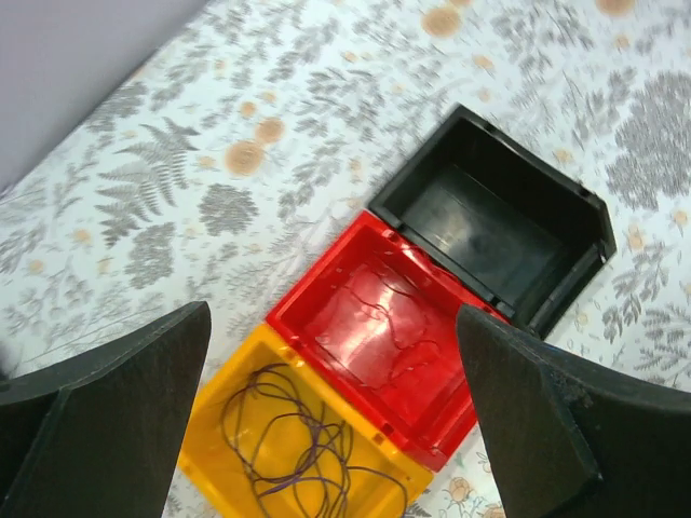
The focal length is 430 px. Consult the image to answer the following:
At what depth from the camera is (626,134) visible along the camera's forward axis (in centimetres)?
41.1

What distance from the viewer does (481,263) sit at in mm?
395

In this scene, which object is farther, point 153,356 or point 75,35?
point 75,35

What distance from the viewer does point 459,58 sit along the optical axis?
0.449m

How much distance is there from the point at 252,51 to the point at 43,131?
246 mm

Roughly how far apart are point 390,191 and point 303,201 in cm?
12.0

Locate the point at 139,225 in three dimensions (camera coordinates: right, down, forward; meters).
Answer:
(-0.208, -0.040, 0.445)

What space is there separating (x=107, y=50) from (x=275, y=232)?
0.275 metres

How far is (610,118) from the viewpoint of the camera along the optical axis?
41.6 centimetres

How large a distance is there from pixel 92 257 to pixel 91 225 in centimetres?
3.6

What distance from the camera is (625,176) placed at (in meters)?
0.402

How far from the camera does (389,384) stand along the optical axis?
379 mm

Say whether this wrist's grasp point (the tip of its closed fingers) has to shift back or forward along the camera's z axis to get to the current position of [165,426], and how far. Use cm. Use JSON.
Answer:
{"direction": "back", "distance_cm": 3.6}

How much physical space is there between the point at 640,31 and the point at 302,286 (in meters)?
0.440

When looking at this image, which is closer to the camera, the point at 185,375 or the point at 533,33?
the point at 185,375

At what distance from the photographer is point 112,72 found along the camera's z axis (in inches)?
18.75

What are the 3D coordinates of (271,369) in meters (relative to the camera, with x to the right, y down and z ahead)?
(-0.060, 0.098, 0.389)

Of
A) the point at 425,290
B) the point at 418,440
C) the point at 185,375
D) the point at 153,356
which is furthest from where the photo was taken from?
the point at 425,290

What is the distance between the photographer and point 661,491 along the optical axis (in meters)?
0.060

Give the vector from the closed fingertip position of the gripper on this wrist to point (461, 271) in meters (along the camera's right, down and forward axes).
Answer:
(0.096, -0.012, 0.171)

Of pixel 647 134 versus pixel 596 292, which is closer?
pixel 596 292

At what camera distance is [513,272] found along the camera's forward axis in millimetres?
391

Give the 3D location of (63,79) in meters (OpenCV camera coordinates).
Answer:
(-0.286, -0.192, 0.437)

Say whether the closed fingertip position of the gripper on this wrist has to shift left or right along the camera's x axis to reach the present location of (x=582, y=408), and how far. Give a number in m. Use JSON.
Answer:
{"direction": "right", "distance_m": 0.045}

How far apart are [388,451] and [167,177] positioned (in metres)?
0.350

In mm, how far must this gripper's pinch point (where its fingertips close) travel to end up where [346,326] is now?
249

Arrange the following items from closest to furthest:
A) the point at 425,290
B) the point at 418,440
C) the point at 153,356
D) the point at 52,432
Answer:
1. the point at 52,432
2. the point at 153,356
3. the point at 418,440
4. the point at 425,290
